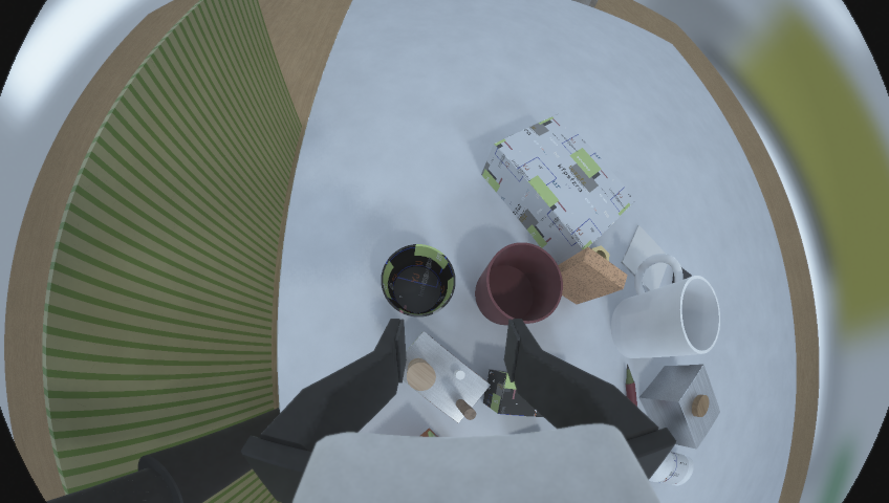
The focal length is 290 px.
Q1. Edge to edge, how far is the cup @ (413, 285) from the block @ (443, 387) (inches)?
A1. About 0.5 inches

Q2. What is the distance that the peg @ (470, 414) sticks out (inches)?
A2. About 1.7 inches

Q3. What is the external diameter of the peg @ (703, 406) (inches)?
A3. About 1.0 inches

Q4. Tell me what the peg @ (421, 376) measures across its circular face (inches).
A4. About 0.7 inches

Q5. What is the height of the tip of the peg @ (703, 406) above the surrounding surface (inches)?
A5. About 0.3 inches

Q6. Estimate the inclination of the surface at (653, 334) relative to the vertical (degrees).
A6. About 0 deg

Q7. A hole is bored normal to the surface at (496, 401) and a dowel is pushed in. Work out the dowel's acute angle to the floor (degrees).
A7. About 1 deg

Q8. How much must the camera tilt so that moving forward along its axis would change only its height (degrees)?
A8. About 20 deg

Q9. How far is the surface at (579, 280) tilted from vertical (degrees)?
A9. About 0 deg

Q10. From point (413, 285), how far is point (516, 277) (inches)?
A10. About 4.2 inches

